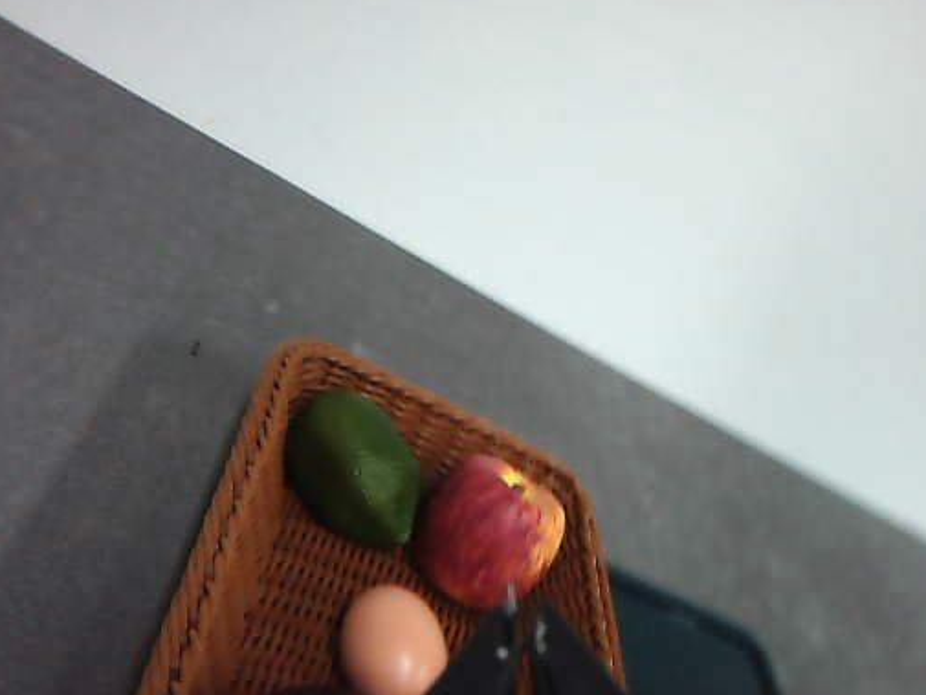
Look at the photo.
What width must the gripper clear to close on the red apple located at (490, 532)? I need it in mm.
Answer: approximately 68 millimetres
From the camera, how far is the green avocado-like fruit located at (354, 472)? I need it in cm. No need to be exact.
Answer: approximately 39 centimetres
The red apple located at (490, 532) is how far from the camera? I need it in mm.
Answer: approximately 395 millimetres
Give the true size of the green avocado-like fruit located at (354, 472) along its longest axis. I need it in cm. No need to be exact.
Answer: approximately 8 centimetres
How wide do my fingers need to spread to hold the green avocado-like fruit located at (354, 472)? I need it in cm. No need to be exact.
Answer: approximately 6 centimetres
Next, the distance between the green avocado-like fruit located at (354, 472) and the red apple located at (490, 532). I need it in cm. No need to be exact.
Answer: approximately 7 centimetres
